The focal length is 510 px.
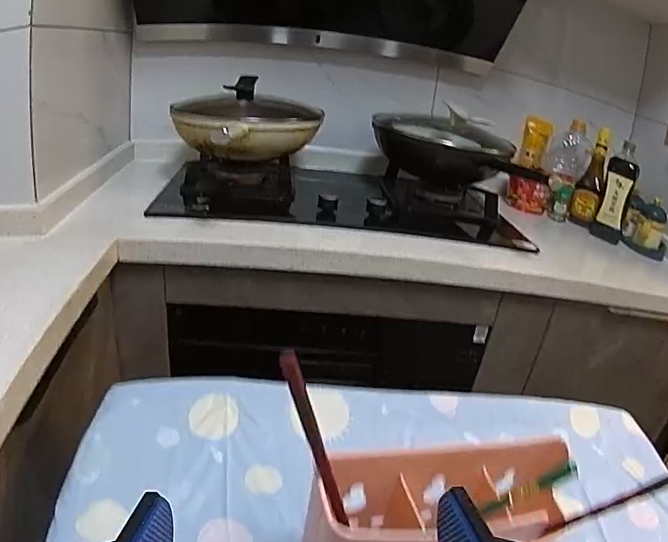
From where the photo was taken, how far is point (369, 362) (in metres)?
0.933

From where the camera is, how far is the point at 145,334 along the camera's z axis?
0.859 meters

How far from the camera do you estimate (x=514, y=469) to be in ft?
1.087

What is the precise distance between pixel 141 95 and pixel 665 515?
139.1cm

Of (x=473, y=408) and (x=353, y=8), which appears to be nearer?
(x=473, y=408)

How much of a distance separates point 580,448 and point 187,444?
17.72 inches

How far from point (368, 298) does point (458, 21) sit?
2.445ft

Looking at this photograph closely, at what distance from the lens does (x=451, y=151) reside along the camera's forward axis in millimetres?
979

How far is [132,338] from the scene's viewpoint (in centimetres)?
85.9

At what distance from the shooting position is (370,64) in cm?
125.1

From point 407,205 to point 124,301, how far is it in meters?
0.598

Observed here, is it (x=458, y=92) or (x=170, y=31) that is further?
(x=458, y=92)

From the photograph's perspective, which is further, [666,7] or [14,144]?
[666,7]

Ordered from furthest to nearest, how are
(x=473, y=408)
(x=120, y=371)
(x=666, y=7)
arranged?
(x=666, y=7)
(x=120, y=371)
(x=473, y=408)

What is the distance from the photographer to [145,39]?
44.41 inches

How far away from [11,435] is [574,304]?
0.941 m

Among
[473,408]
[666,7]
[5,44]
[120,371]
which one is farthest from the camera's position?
[666,7]

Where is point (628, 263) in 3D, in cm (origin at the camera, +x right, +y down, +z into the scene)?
(69.0, -4.4, 105.6)

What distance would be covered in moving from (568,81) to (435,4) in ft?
1.631

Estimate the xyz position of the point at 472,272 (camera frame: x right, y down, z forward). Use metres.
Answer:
(0.239, -0.003, 0.855)

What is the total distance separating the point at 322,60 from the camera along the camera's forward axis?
4.053 ft

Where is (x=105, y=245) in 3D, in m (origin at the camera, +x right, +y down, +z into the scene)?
(-0.352, -0.050, 0.737)

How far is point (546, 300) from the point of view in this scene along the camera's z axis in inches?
35.54
